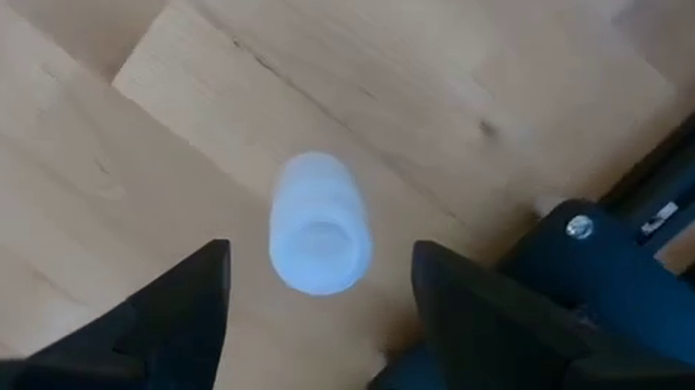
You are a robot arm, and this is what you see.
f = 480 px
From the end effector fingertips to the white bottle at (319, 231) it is 3.4 cm.
